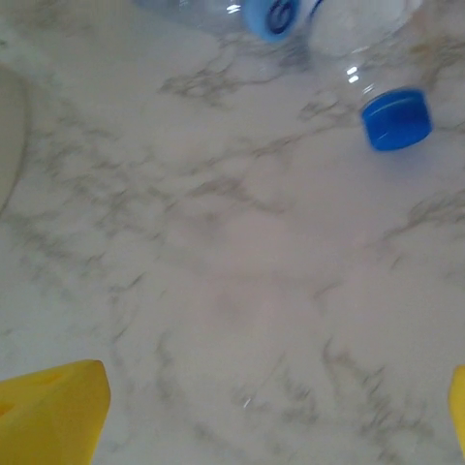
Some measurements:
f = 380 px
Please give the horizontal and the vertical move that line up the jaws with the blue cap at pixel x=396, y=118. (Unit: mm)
Right: 53 millimetres and up: 48 millimetres.

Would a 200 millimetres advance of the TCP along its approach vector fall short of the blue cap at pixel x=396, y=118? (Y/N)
N.

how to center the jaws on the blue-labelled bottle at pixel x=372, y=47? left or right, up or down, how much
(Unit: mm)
Right: 52 millimetres and up: 79 millimetres.

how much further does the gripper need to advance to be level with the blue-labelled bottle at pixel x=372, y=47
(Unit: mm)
Roughly 173 millimetres.

